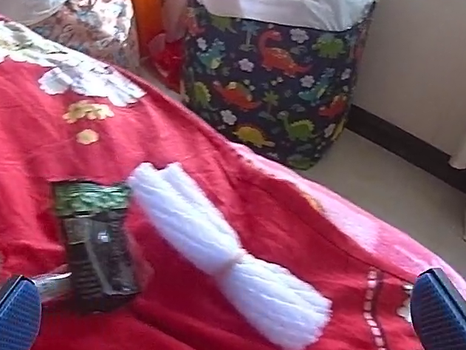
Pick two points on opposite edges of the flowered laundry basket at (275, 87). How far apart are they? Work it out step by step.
Actual span: about 50.1 cm
Edge pixels: (183, 75), (353, 87)
Span in the image = sqrt((353 - 183)^2 + (87 - 75)^2) = 170 px
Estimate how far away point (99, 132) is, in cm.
37.1
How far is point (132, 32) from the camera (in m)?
1.48
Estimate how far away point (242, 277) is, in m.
0.27
